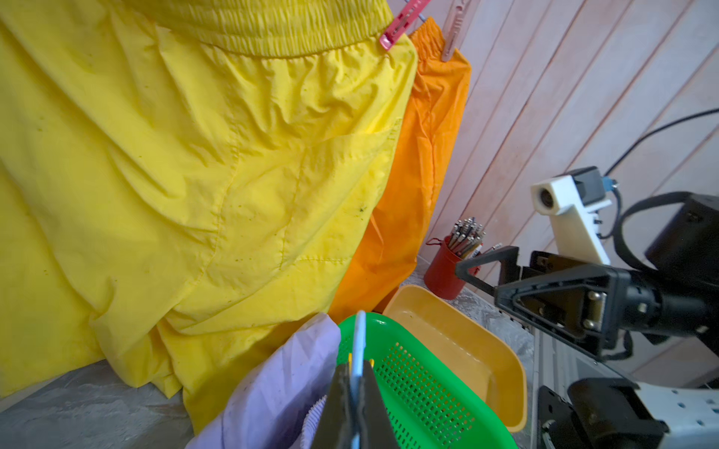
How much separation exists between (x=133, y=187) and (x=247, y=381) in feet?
0.757

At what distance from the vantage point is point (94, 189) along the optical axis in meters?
0.266

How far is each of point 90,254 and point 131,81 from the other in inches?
7.19

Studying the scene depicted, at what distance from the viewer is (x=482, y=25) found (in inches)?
21.70

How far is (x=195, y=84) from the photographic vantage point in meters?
0.243

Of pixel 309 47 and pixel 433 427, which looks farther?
pixel 433 427

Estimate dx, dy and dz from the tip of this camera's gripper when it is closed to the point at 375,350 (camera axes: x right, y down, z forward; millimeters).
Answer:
(34, 121, 288)

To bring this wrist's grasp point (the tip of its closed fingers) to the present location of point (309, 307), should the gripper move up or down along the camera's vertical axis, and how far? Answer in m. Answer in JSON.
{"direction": "down", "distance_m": 0.046}

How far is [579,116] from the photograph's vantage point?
1.677ft

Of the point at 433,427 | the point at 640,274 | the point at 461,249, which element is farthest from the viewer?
the point at 461,249

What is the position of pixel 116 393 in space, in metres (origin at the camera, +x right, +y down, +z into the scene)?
(-0.289, 0.187, 0.305)

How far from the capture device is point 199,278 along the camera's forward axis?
0.290m

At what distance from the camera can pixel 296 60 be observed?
0.754 ft

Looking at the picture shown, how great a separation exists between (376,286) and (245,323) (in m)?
0.255

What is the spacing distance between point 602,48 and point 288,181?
62.8 centimetres

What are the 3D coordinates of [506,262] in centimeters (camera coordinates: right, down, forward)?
(18.1, 3.6, 29.6)

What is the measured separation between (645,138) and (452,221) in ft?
1.273

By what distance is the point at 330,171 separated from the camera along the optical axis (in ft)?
0.800

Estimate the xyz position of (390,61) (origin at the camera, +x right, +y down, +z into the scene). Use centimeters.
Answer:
(3.4, -14.6, 23.2)

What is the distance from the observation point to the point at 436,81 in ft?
1.253

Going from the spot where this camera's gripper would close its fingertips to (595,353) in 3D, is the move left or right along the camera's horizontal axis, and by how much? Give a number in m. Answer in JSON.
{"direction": "right", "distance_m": 0.186}

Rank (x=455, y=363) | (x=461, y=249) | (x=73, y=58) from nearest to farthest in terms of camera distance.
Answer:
(x=73, y=58)
(x=455, y=363)
(x=461, y=249)

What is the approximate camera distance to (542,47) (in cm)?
51.1

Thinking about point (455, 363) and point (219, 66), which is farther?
point (455, 363)

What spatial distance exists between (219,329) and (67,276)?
172 mm

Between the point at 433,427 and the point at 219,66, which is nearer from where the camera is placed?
the point at 219,66

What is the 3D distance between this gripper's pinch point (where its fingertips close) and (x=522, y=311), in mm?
185
